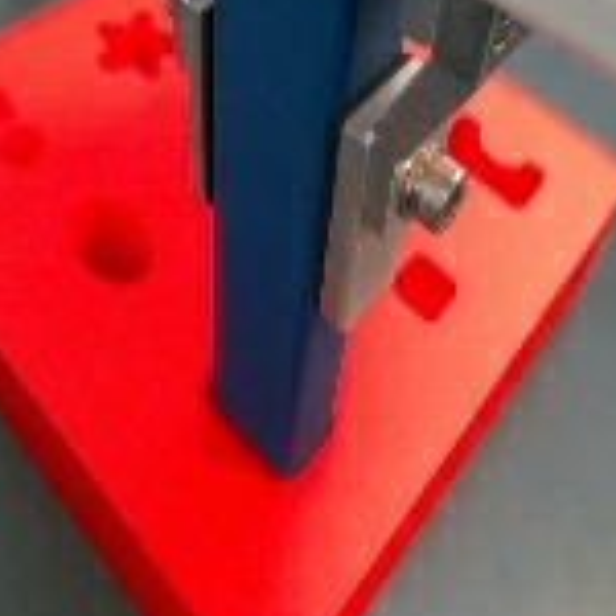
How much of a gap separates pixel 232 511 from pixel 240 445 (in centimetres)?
1.7

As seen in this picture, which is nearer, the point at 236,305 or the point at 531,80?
the point at 236,305

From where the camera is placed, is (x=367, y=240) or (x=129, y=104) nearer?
(x=367, y=240)

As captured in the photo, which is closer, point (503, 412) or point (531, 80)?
point (503, 412)

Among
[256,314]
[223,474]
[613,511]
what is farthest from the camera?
[613,511]

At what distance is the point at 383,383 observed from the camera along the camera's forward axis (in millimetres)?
209

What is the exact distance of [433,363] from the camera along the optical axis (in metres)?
0.217

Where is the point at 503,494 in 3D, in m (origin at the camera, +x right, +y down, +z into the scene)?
(0.075, 0.054, 0.253)

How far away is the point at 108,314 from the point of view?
207 millimetres

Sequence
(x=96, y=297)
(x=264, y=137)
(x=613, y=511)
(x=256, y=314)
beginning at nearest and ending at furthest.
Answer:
1. (x=264, y=137)
2. (x=256, y=314)
3. (x=96, y=297)
4. (x=613, y=511)

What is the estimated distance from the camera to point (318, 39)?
104mm

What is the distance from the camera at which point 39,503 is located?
0.724 feet

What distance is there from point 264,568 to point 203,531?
0.019 m

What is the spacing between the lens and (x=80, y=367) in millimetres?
194

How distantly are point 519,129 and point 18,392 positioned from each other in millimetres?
220

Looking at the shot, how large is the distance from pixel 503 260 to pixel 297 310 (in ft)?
0.429

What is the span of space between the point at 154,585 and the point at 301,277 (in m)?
0.088

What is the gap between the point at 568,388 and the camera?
28.5 centimetres

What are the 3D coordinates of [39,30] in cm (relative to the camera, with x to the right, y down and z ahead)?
(-12.0, -9.3, 28.0)

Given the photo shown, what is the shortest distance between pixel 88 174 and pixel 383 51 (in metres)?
0.158

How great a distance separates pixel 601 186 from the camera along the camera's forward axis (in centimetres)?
27.8

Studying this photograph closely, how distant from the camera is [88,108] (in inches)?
10.17

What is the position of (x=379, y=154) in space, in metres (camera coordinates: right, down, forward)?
(0.012, -0.019, 0.108)
